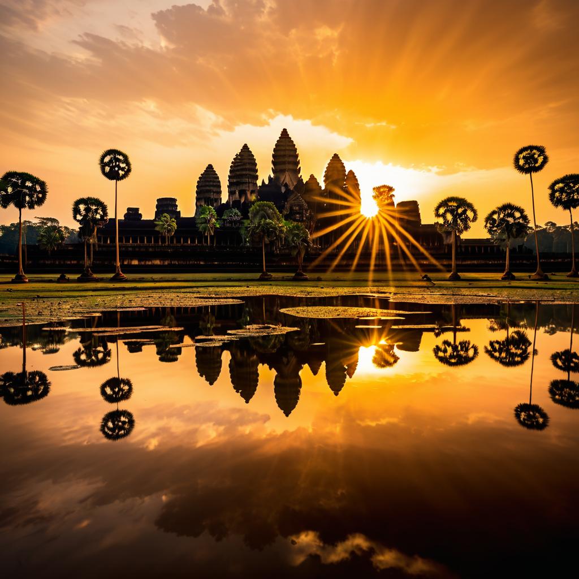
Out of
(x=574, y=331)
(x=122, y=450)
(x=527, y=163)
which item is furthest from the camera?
(x=527, y=163)

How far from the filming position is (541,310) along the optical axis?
773 inches

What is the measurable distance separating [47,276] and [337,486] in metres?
53.7

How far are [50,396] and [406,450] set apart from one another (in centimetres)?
546

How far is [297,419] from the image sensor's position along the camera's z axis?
20.0 feet

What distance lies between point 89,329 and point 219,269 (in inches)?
1676

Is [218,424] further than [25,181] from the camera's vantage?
No

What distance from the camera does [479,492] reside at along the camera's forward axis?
4051 mm

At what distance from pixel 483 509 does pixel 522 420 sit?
8.62 feet

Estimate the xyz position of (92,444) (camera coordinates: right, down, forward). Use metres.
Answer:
(-2.26, 1.78, 5.25)

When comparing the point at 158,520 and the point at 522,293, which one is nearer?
the point at 158,520

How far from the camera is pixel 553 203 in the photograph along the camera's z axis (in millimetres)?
57656

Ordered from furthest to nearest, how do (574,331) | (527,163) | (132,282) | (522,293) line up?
(527,163), (132,282), (522,293), (574,331)

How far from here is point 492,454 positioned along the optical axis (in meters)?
4.86

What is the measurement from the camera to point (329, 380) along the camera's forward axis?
8039mm

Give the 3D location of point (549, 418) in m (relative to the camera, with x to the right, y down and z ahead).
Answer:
(3.44, 1.70, 6.04)

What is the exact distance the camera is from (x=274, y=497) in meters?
4.02

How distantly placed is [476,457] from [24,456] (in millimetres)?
4829

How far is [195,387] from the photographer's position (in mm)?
7656

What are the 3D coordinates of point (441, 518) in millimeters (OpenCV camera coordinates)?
(1216, 1833, 3664)

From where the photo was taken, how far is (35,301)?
2402cm

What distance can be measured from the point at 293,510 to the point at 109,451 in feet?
7.76

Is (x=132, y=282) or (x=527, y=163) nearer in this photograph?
(x=132, y=282)
